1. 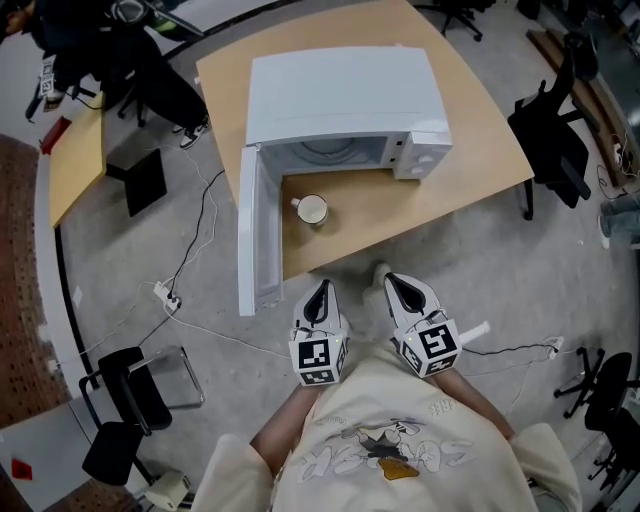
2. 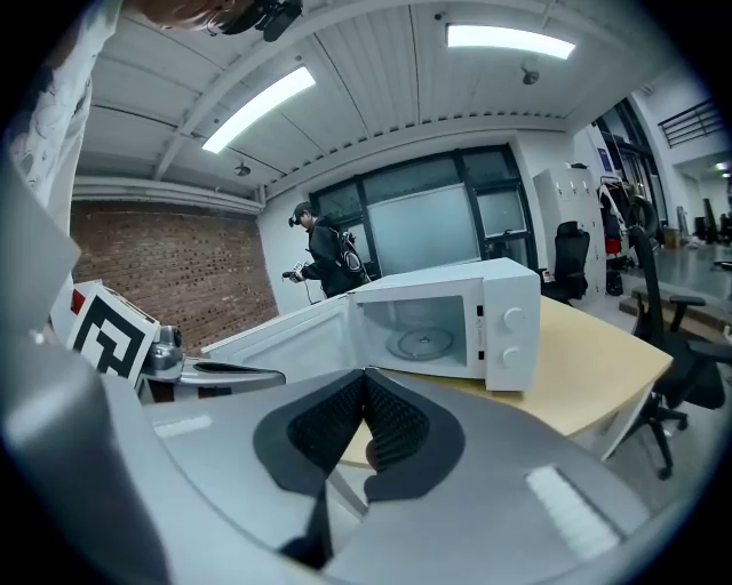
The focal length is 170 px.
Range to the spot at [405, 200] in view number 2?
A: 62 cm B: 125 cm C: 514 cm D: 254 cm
D: 254 cm

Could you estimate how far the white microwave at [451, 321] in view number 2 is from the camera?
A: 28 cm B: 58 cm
B: 58 cm

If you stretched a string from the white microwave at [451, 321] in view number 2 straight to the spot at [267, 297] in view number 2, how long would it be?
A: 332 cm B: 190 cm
A: 332 cm

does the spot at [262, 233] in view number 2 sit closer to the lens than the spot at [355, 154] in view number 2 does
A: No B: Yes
A: No

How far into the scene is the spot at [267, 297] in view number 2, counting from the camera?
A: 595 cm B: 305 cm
B: 305 cm

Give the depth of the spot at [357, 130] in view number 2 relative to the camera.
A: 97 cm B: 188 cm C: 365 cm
B: 188 cm

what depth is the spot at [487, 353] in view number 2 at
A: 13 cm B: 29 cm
B: 29 cm

